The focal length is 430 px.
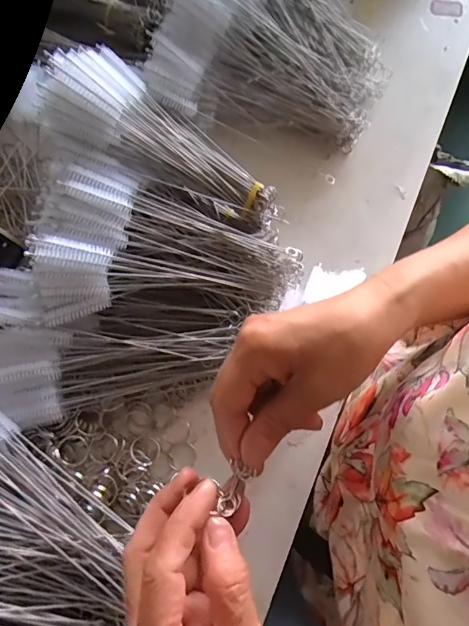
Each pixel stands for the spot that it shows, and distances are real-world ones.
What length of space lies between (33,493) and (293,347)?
9.10 inches

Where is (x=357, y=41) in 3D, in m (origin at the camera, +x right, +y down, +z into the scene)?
(0.128, -0.283, 0.450)

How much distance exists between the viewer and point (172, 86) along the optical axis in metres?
0.398

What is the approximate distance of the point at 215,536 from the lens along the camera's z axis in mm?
210

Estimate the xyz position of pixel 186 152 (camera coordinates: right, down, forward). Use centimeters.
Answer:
(-4.0, -13.6, 36.5)

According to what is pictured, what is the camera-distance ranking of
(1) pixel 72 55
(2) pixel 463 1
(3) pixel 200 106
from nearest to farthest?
1. (1) pixel 72 55
2. (3) pixel 200 106
3. (2) pixel 463 1

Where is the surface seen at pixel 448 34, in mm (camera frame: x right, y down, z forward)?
(248, -321, 497)

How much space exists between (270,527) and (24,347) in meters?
0.244

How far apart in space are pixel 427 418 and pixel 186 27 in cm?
40.0

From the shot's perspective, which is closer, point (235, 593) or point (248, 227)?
point (235, 593)

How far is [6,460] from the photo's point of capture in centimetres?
31.9

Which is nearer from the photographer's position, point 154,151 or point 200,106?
point 154,151

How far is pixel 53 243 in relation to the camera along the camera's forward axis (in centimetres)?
32.0

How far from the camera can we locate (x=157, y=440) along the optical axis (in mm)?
366

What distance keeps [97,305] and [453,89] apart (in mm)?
441

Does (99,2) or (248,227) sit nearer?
(248,227)

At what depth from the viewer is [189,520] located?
20.4 centimetres

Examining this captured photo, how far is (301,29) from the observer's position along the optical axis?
432 mm

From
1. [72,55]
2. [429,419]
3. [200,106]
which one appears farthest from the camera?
[200,106]

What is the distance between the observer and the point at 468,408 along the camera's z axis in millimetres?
203

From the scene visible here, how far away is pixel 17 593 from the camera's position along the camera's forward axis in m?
0.302

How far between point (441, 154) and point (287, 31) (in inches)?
28.53

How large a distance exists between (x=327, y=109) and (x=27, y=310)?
0.335m
